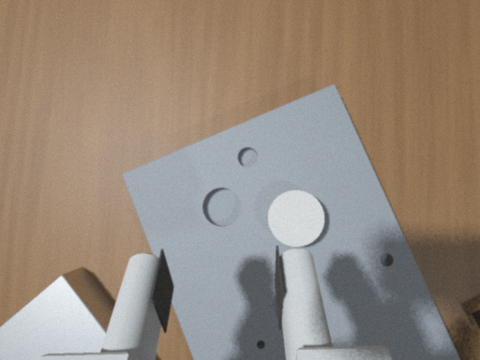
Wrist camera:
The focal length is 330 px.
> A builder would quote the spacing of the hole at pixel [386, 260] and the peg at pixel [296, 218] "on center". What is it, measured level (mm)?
57
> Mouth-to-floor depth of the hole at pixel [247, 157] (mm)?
5
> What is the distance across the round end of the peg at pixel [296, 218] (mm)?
30
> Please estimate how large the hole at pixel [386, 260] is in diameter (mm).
7
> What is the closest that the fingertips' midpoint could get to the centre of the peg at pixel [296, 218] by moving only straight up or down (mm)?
37
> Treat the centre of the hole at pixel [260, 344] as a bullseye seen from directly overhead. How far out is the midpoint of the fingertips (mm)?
59
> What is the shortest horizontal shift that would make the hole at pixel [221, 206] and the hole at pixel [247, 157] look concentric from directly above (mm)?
33
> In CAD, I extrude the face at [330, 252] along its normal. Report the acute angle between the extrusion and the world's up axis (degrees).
0
